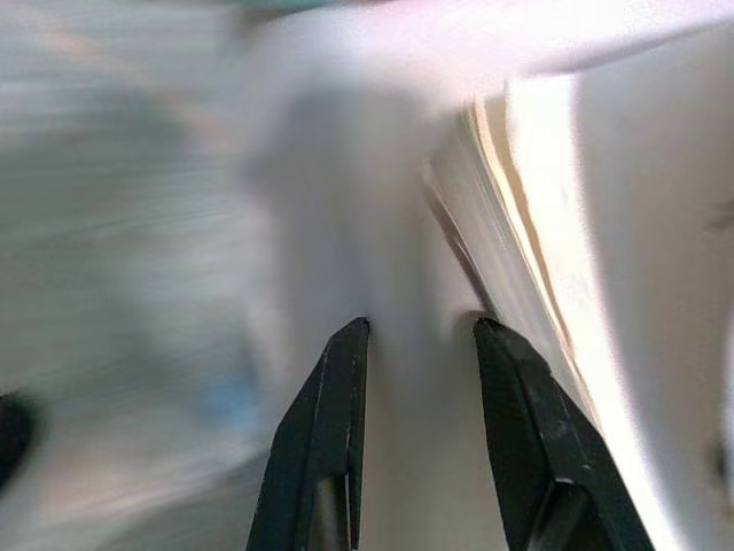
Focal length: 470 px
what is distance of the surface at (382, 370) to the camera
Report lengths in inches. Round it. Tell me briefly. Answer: Measured from the camera, the surface at (382, 370) is 4in away.
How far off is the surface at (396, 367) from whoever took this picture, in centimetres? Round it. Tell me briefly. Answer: Looking through the camera, the surface at (396, 367) is about 10cm away.
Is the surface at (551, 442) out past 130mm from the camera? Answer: no
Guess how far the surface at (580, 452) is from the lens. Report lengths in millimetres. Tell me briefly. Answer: The surface at (580, 452) lies at roughly 70mm from the camera.
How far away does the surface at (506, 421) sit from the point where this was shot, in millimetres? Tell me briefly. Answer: Measured from the camera, the surface at (506, 421) is 79mm away.
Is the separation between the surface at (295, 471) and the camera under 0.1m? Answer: yes
